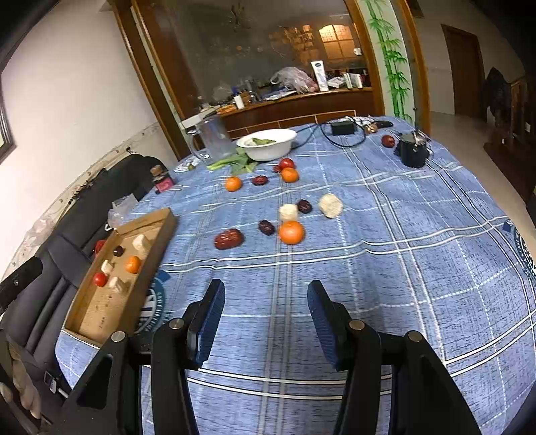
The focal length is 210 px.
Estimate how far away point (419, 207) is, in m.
0.24
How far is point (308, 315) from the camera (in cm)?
19.2
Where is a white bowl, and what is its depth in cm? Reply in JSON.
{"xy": [268, 146], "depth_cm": 43.4}
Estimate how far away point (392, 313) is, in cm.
16.0
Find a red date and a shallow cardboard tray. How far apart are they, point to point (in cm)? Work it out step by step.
Red date: at (228, 238), depth: about 29.3 cm
Shallow cardboard tray: at (101, 321), depth: about 25.6 cm
Offset across the image: about 28.8 cm
Depth offset = 29.3 - 25.6 = 3.7 cm
Straight-line distance = sqrt(offset across the image^2 + depth offset^2) = sqrt(28.8^2 + 3.7^2) = 29.0 cm
